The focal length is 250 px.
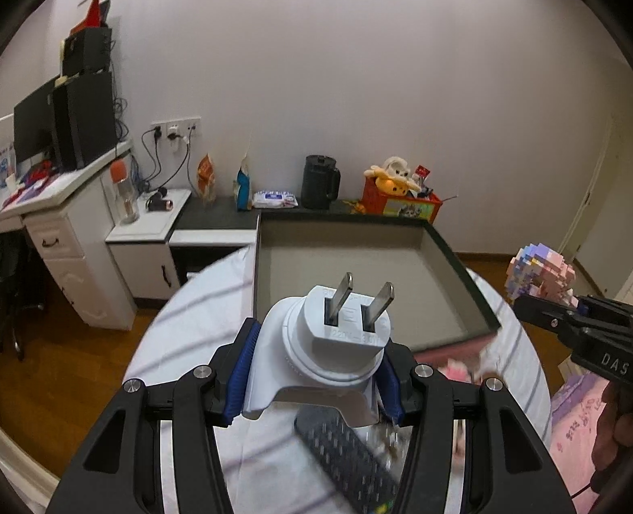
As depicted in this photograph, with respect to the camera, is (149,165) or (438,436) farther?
(149,165)

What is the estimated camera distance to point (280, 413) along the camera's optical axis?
0.20 meters

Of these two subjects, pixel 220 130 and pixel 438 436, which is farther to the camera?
pixel 220 130

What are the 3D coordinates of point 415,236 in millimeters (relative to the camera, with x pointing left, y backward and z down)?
(-173, -410, -36)

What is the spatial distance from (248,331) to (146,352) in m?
0.21

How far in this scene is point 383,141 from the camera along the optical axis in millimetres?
1051

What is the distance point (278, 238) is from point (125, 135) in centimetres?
107.8

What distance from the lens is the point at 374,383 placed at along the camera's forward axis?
86mm

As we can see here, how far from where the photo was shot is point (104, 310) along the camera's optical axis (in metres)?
0.78

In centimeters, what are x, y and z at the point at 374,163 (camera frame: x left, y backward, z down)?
(-27.9, -111.9, -45.0)

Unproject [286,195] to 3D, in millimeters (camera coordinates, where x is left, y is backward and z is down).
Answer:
(139, -1119, -282)

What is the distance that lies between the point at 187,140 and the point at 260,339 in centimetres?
110.1

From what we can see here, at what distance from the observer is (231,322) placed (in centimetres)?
26.6

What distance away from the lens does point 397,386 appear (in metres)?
0.07

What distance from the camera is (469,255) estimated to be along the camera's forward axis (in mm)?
1654

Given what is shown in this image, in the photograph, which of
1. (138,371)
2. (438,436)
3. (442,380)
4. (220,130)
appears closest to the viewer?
(438,436)

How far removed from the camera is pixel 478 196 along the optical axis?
4.304ft

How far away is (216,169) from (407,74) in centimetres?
97.8

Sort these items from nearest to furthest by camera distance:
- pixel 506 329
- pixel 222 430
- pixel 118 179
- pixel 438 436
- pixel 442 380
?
pixel 438 436 < pixel 442 380 < pixel 222 430 < pixel 506 329 < pixel 118 179

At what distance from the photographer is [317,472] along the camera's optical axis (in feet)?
0.51

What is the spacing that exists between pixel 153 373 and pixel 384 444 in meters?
0.23

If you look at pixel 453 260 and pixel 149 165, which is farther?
pixel 149 165

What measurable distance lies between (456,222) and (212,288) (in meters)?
1.55
